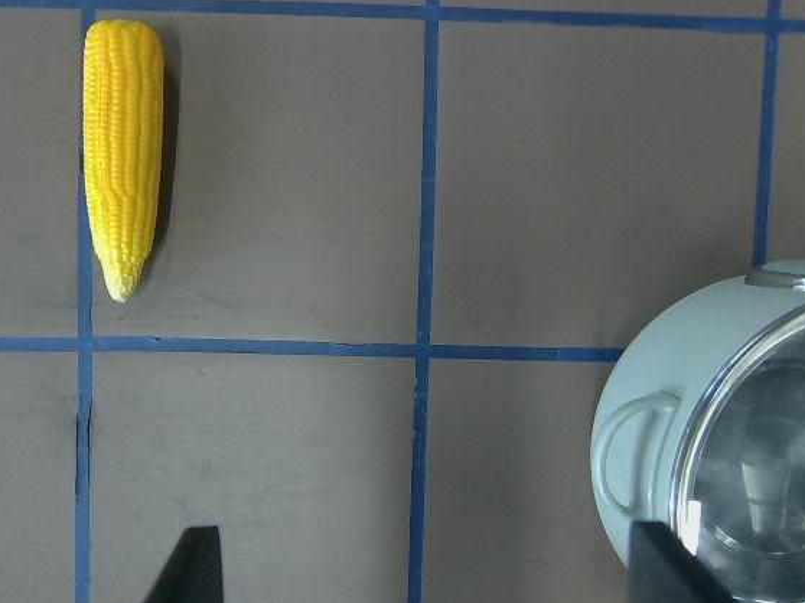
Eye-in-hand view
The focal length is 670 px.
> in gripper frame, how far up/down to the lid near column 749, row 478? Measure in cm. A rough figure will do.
9 cm down
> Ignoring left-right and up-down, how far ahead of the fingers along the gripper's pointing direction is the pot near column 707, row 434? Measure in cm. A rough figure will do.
18 cm
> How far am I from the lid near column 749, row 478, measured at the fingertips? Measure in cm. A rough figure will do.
37 cm
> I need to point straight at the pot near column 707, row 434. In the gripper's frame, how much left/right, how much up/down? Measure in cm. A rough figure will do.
16 cm right, 3 cm down
